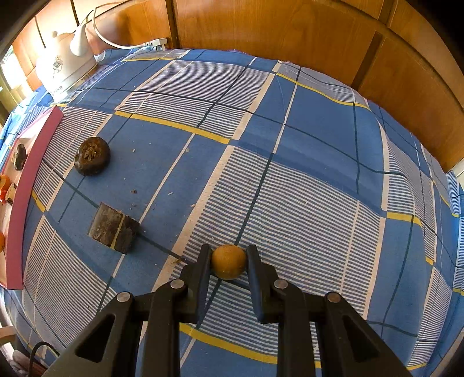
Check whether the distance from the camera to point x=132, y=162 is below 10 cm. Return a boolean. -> False
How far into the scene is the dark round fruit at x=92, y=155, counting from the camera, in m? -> Roughly 0.130 m.
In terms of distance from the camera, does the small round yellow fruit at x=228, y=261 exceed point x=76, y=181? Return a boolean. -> False
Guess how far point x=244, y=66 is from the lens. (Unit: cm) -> Roughly 21.2 cm.
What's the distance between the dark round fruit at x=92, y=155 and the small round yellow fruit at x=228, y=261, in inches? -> Roughly 6.1 in.
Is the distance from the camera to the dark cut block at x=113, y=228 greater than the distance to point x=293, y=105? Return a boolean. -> False
